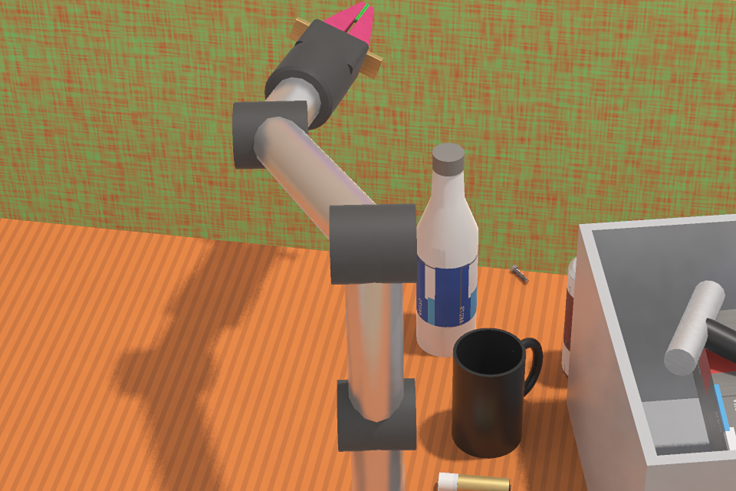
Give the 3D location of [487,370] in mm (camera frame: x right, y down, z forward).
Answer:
(114, 119, 1716)

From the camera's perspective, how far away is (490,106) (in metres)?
2.189

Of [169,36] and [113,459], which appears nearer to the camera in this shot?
[113,459]

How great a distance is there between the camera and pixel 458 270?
1.741 meters

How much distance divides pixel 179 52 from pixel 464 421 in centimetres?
74.5

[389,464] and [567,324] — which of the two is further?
[567,324]

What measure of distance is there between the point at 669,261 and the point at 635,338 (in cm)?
9.5

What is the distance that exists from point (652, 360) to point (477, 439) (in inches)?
7.28

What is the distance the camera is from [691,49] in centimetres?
208.9

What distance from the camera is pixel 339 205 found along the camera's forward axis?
135.9 centimetres

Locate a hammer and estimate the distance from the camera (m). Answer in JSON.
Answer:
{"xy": [701, 331], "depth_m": 1.522}

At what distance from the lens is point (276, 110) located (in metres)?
1.588

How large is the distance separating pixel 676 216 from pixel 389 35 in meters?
0.425

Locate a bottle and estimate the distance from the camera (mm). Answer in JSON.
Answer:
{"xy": [446, 258], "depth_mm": 1729}

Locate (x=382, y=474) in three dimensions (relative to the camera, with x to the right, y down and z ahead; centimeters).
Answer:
(1.3, 19.1, 151.4)

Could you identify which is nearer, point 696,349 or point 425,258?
point 696,349

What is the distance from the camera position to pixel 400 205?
1357mm

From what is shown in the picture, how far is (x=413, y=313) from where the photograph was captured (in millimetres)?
1863

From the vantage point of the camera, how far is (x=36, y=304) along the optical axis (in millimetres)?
1883
